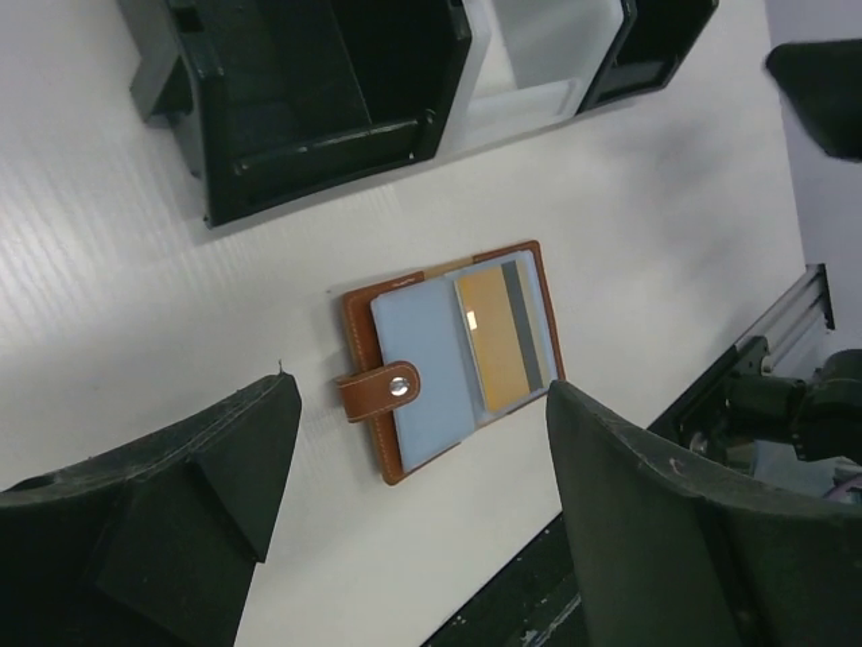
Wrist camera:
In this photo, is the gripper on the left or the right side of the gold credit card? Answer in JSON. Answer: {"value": "left"}
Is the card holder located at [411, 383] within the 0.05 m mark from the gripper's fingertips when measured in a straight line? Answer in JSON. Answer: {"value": false}
